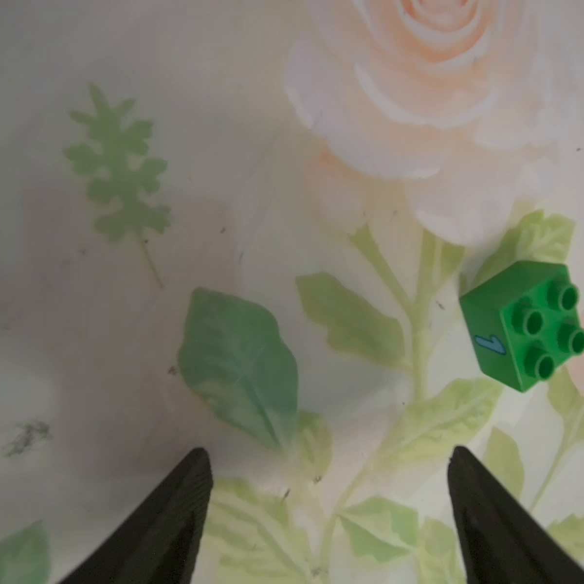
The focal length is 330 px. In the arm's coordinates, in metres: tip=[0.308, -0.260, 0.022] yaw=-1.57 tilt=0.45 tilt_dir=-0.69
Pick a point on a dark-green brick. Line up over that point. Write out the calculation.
Dark-green brick: pixel (523, 329)
Going straight down, the gripper lands at: (318, 436)
Gap right in the picture ≈ 0.063 m
Gap up in the picture ≈ 0.035 m
Picture right, in the arm's axes = (cos(yaw), sin(yaw)) = (cos(-1.57), sin(-1.57)) = (0.001, -1.000)
Picture up, in the arm's axes = (-sin(yaw), cos(yaw)) = (1.000, 0.001)
Move = gap right × picture right + gap up × picture up = 0.063 × (0.001, -1.000) + 0.035 × (1.000, 0.001) = (0.035, -0.063) m
Goal = tip + move = (0.308, -0.260) + (0.035, -0.063) = (0.343, -0.323) m
Length of the move = √(0.035² + (-0.063)²) = 0.072 m
Lined up before moving (within 0.02 m)? 0.072 ≥ 0.02, so no
